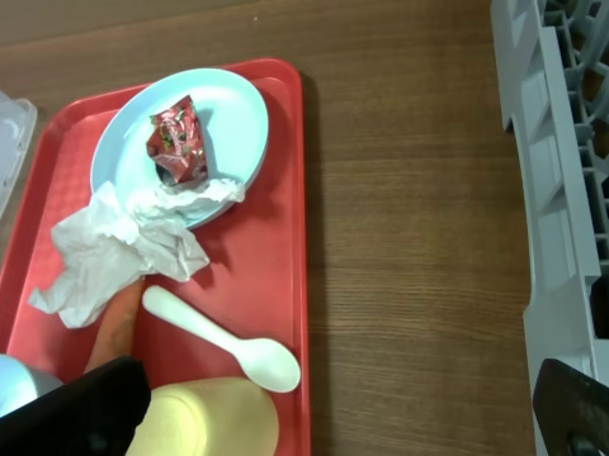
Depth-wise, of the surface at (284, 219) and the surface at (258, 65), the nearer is the surface at (284, 219).
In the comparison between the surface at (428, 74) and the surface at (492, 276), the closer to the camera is the surface at (492, 276).
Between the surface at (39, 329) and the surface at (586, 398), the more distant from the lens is the surface at (39, 329).
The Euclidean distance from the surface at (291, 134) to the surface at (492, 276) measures 216 mm.
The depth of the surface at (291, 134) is 387 mm.
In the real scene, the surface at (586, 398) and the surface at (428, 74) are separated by 356 mm, point to point.
